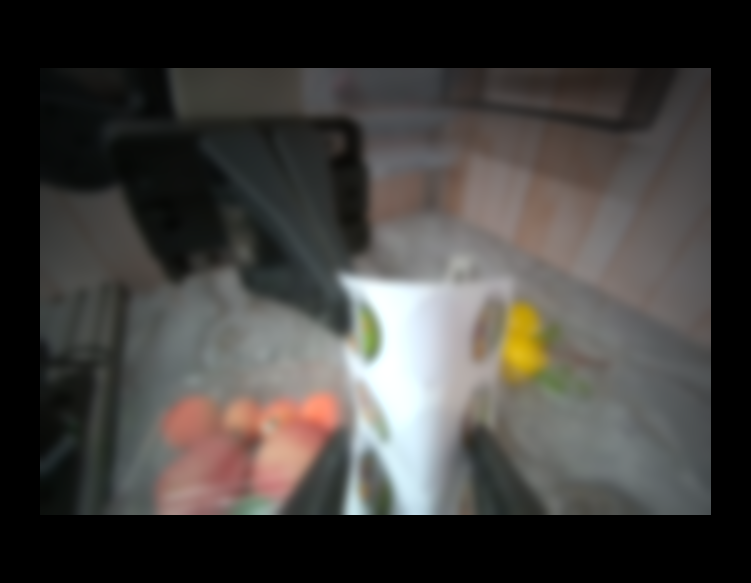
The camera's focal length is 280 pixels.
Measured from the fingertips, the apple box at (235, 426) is 24.9cm away.
